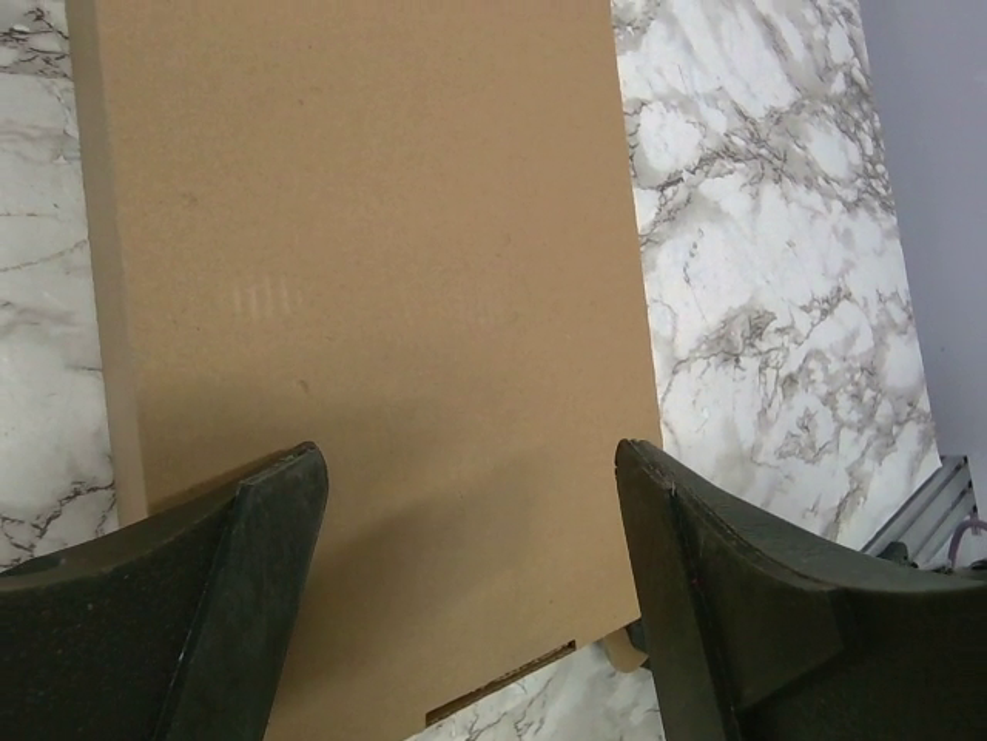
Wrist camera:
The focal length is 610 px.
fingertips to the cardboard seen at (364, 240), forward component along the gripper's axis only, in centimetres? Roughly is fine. 5 centimetres
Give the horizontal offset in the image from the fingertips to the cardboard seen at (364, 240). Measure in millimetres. 29 millimetres left
